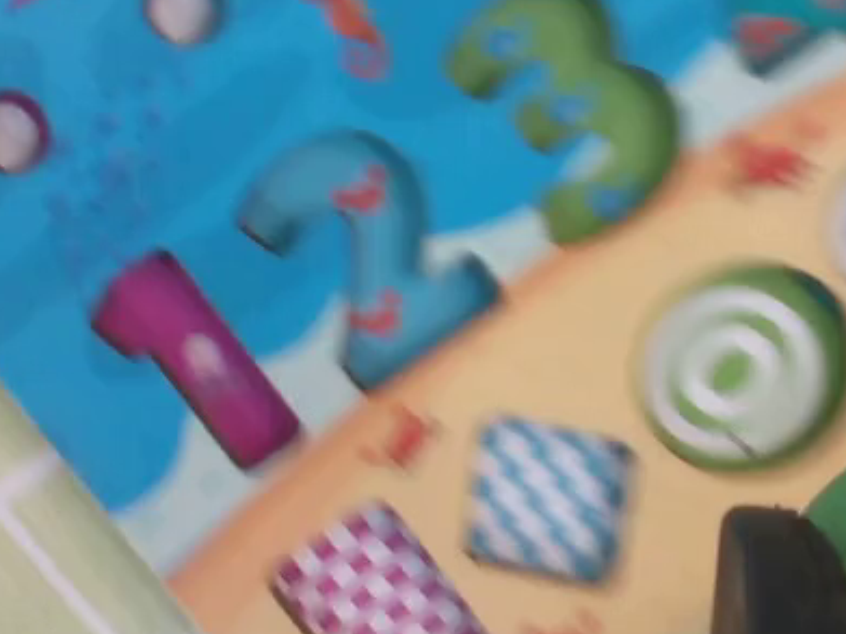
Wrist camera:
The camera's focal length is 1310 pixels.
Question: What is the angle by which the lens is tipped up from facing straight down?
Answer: 13 degrees.

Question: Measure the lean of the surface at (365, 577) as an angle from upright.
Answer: 85 degrees.

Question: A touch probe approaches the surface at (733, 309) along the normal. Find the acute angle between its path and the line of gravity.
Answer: 0 degrees.

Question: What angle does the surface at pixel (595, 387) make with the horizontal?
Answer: 1 degree.

